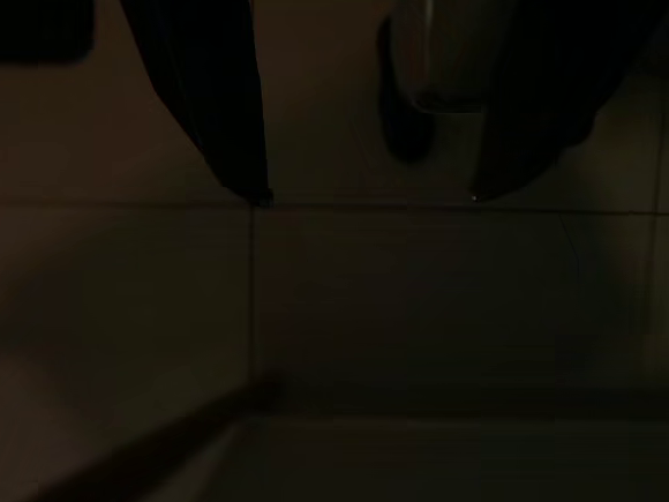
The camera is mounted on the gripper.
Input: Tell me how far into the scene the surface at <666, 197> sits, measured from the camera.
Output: The camera is 63.4 cm from the surface at <666, 197>.
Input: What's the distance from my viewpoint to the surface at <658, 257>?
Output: It's roughly 64.3 cm from the lens.
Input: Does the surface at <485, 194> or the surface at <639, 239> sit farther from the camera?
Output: The farther one is the surface at <639, 239>.
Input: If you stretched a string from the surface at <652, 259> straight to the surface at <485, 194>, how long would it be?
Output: Around 68.0 cm, point to point.
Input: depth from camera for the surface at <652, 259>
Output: Approximately 64.4 cm.
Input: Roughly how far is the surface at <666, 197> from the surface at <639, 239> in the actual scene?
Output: That's roughly 6.7 cm.
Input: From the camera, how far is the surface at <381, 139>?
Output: About 62.4 cm from the camera.
